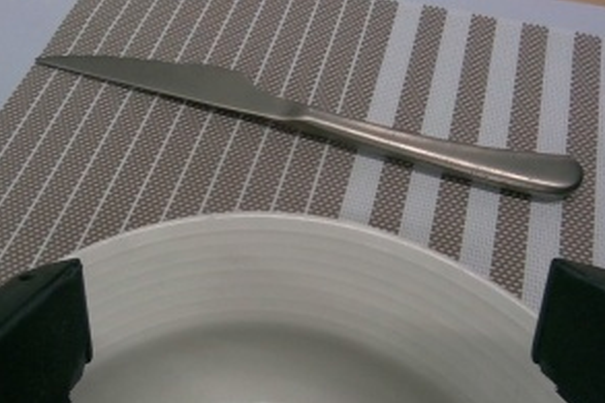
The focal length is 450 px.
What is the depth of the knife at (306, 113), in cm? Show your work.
True size ≈ 21.4 cm
Endpoints: (77, 55), (579, 183)
Apparent size = √((579 - 77)² + (183 - 55)²) = 518 px
Depth = focal length × true size / apparent size = 450 × 21.4 / 518 = 18.6 cm
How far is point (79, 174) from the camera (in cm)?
17.8
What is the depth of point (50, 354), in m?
0.08
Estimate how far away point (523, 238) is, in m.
0.16
